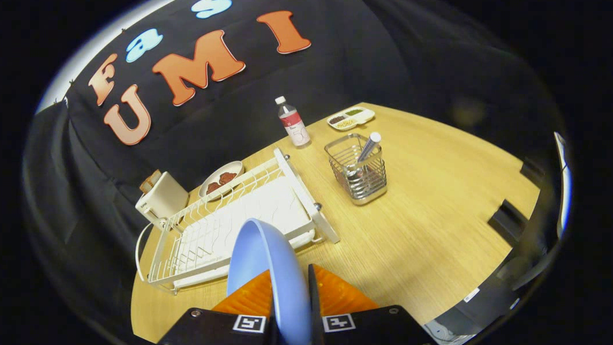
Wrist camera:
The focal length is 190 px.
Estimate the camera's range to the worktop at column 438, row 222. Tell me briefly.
About 21.9 cm.
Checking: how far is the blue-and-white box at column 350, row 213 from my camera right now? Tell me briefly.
No blue-and-white box in view, so I can't say.
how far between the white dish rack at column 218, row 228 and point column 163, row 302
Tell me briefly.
It comes to 27.9 cm.
